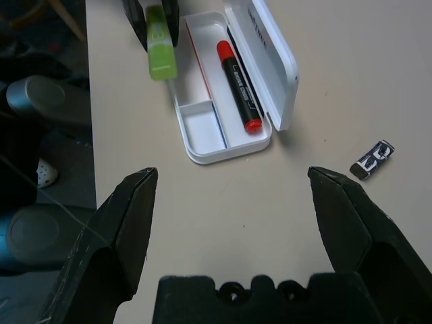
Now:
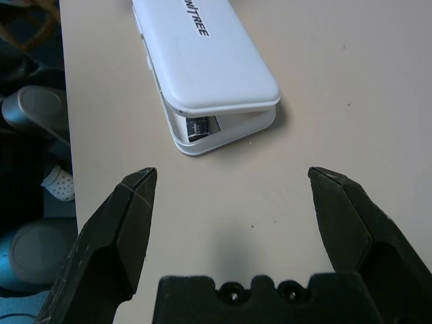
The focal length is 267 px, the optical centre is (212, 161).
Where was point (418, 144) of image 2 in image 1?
[375, 177]
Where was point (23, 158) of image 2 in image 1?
[23, 144]
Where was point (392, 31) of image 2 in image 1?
[365, 85]
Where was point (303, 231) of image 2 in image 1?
[284, 234]
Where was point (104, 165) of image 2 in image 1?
[122, 163]
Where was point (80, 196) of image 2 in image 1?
[100, 188]
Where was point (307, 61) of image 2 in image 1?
[299, 99]
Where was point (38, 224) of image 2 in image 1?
[36, 209]
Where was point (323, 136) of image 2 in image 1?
[306, 162]
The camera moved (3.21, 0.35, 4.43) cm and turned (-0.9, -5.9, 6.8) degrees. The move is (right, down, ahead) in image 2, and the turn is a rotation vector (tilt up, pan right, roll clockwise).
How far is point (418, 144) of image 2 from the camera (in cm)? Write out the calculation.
Same point in image 1: (375, 177)
Lens distortion: small
Without the rotation = (375, 177) rotated by (0.9, 5.9, -6.8) degrees = (416, 151)
Parallax in y = 151 - 144 = 7 px, too small to triangulate
Estimated depth ≈ 19.1 cm
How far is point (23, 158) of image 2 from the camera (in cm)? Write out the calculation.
Same point in image 1: (23, 144)
Lens distortion: small
Without the rotation = (23, 144) rotated by (0.9, 5.9, -6.8) degrees = (61, 161)
Parallax in x = 61 - 23 = 38 px
Pixels from centre = 61 - 212 = -151 px
Depth = (focal length × move right - pixels from centre × move ahead) / parallax = (267 × 3.21 - (-151) × 4.43) / 38 = (857.07 - (-668.93)) / 38 = 1526 / 38 = 40.2 cm
